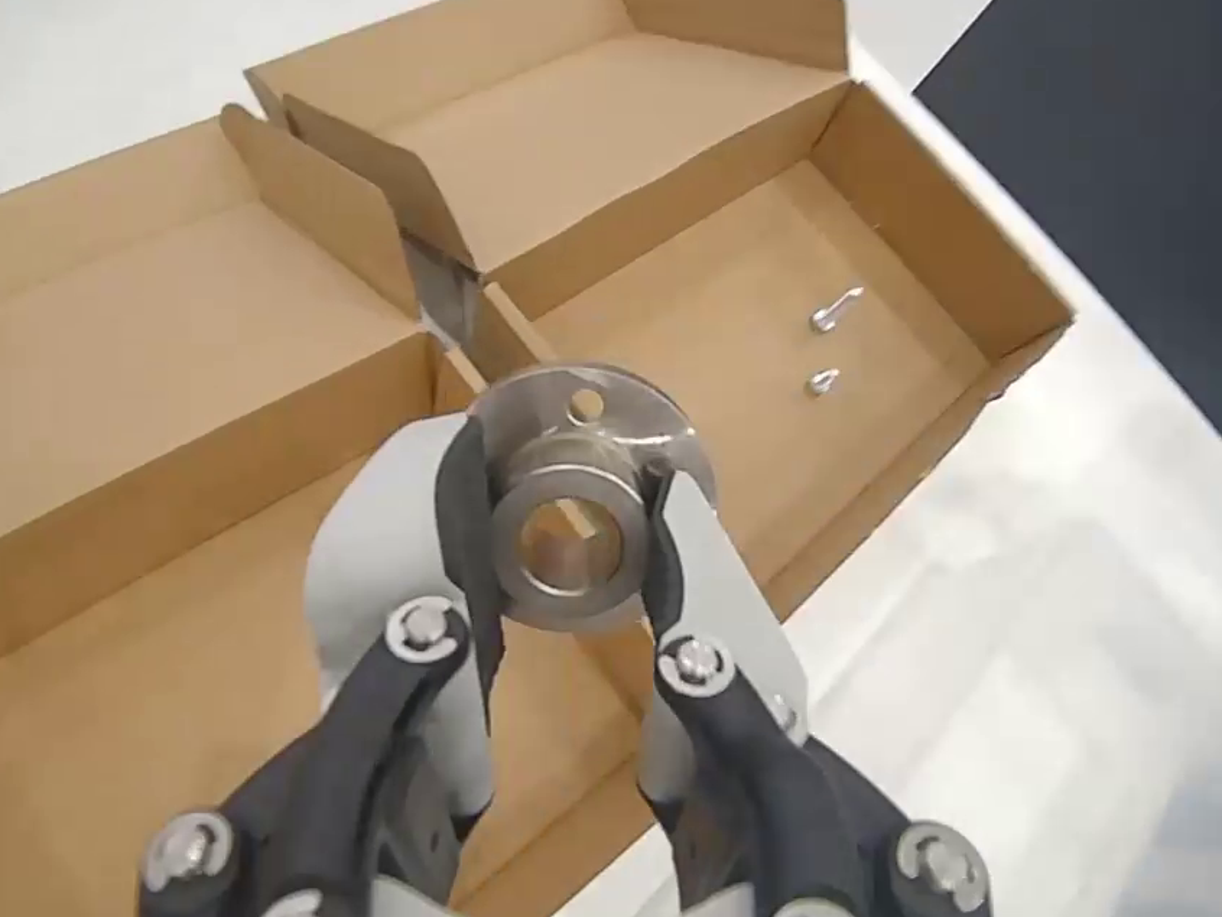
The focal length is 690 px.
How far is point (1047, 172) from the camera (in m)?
1.01
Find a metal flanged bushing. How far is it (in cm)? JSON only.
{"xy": [566, 438], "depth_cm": 13.1}
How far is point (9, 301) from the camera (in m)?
0.36
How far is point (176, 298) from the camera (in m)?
0.35
